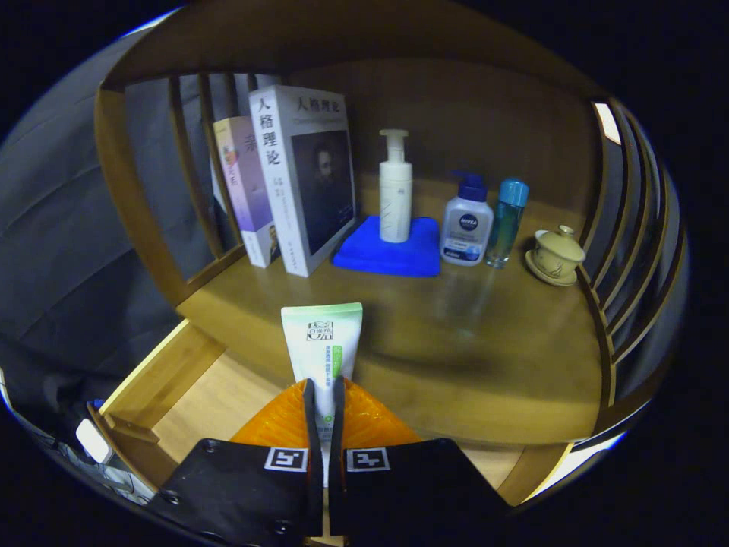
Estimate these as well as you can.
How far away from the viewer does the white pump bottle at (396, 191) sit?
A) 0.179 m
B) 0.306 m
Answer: B)
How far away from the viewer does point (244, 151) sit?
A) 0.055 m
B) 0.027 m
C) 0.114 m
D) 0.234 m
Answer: D)
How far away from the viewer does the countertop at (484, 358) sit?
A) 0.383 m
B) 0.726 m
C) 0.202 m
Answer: C)
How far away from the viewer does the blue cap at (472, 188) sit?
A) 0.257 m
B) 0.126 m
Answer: A)
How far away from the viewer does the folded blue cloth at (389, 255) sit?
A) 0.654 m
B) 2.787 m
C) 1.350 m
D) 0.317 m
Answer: D)
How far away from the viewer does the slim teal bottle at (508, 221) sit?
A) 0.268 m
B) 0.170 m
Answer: A)
